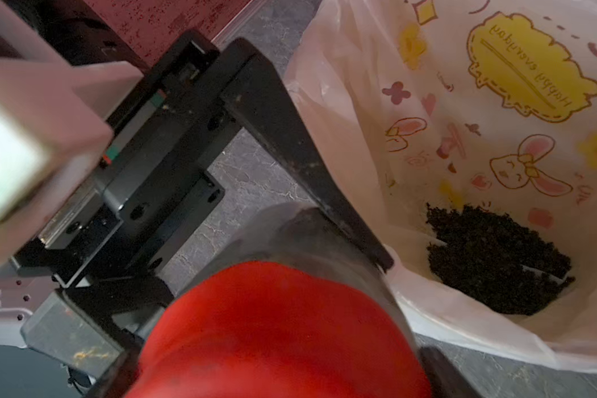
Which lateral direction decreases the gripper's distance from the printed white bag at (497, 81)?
right
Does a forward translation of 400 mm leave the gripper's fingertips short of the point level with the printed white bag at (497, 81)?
no
